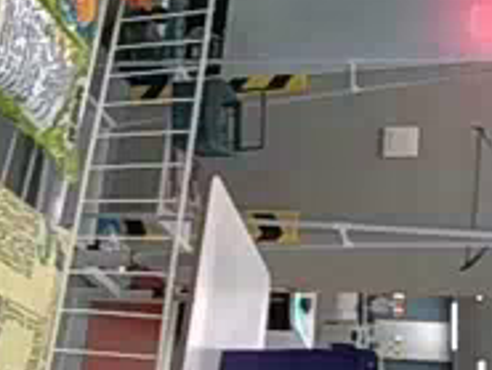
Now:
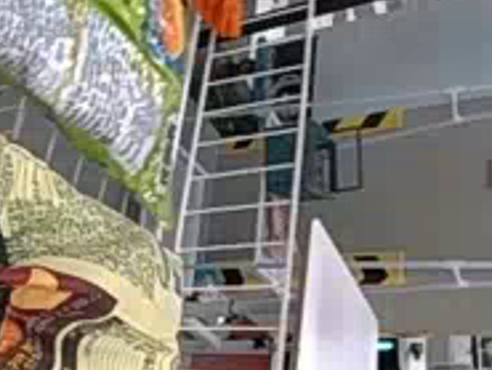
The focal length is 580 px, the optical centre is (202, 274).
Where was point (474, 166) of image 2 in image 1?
[366, 135]
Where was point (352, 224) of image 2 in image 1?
[253, 182]
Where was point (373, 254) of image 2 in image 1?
[270, 212]
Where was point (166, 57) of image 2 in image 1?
[77, 23]
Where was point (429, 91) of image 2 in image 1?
[332, 60]
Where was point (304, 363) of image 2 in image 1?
[198, 313]
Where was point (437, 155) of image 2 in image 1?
[334, 122]
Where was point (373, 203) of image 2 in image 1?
[273, 164]
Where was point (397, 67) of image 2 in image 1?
[303, 33]
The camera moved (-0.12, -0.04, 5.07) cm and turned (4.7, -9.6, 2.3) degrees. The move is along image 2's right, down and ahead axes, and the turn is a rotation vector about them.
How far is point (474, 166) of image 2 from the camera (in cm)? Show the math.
Match in image 1: (366, 135)
Lens distortion: small
With the camera's turn undone = (366, 135) rotated by (-4.7, 9.6, -2.3) degrees = (468, 169)
Parallax in x = 468 - 474 = -6 px, too small to triangulate
Estimated depth ≈ 205.5 cm
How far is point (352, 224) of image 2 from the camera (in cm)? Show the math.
Match in image 1: (253, 182)
Lens distortion: small
With the camera's turn undone = (253, 182) rotated by (-4.7, 9.6, -2.3) degrees = (349, 224)
Parallax in x = 349 - 352 = -3 px, too small to triangulate
Estimated depth ≈ 222.5 cm
